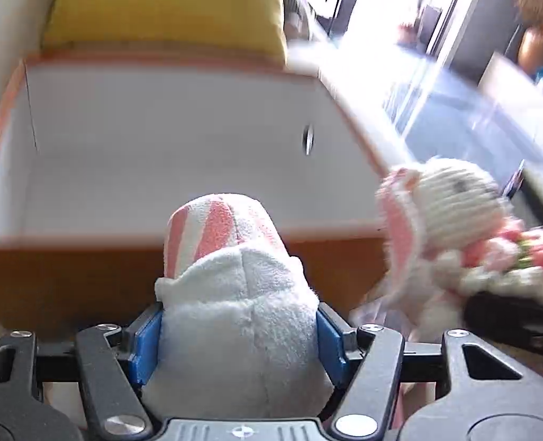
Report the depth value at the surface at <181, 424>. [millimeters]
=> 60 mm
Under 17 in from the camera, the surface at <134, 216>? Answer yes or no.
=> yes
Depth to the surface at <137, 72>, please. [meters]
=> 0.284 m
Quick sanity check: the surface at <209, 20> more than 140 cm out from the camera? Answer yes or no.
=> no
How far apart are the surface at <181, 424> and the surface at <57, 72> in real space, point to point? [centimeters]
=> 29.8 cm
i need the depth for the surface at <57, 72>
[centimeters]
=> 26.4 cm
